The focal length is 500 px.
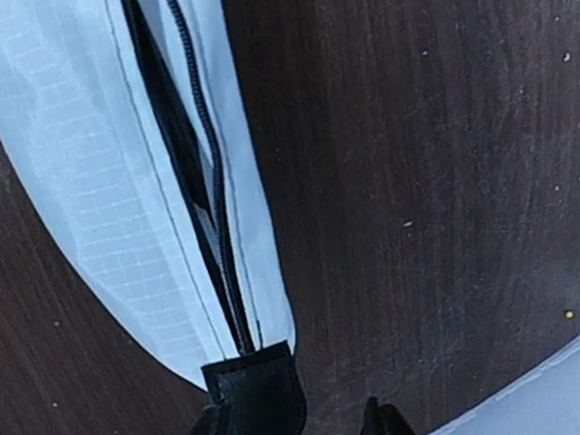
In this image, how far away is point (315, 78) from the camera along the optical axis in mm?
245

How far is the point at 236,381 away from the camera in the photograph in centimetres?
16.0

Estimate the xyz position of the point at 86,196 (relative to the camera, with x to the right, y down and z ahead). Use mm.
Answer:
(-61, -5, 141)

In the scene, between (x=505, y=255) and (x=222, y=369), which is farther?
(x=505, y=255)

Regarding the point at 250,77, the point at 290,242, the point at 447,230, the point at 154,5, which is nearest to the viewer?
the point at 154,5

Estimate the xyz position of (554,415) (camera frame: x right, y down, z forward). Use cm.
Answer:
(29.2, 22.9, 48.1)

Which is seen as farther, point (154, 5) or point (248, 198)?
point (248, 198)

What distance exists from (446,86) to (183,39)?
0.662ft

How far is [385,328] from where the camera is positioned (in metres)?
0.345

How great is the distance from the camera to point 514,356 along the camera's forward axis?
1.459 ft

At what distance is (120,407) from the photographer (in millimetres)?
286

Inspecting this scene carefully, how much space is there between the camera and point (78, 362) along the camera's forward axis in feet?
0.856

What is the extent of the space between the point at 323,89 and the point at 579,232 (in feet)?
0.993

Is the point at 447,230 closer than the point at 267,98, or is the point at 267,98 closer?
the point at 267,98

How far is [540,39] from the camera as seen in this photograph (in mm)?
295

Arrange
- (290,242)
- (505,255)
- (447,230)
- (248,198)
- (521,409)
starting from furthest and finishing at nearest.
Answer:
(521,409) > (505,255) > (447,230) > (290,242) > (248,198)

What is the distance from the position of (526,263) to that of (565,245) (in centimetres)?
5.6

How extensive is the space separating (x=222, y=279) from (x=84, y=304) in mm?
134

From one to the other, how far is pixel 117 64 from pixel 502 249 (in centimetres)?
32.7

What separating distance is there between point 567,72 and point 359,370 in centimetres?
26.7

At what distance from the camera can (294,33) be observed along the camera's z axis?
0.757ft

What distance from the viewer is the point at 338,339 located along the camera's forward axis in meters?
0.330

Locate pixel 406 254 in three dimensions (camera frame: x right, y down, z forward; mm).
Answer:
(76, 25, 322)
